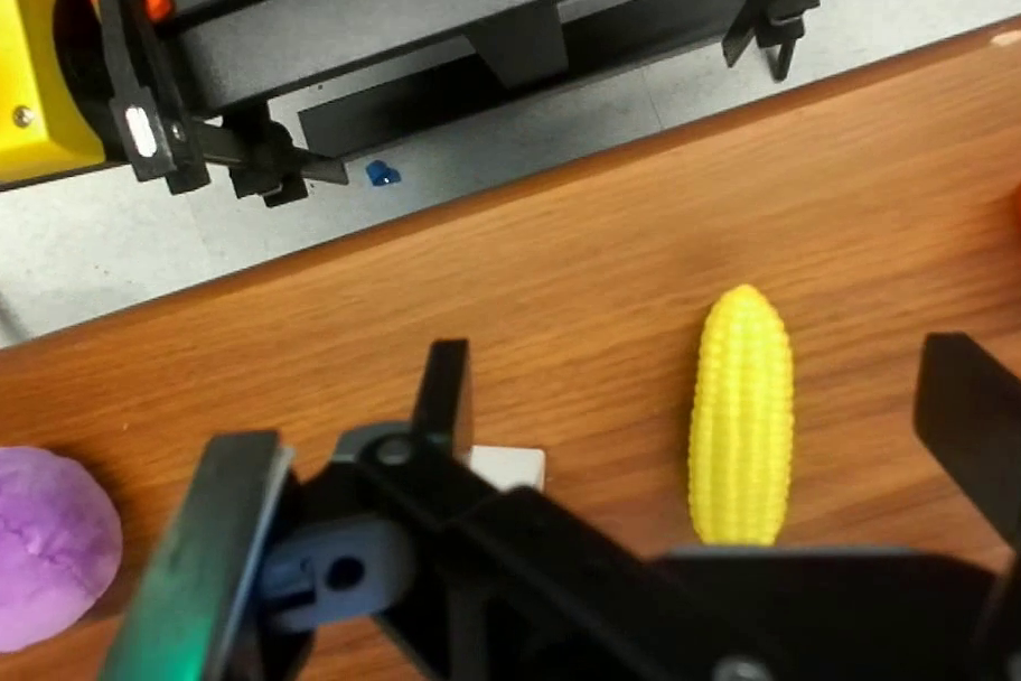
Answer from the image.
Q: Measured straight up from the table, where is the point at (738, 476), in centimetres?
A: Roughly 3.2 centimetres
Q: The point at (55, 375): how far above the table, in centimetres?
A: Roughly 0.0 centimetres
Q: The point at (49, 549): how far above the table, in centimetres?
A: Roughly 4.7 centimetres
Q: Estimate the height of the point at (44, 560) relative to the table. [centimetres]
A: Roughly 4.8 centimetres
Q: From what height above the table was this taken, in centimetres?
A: Roughly 29.2 centimetres
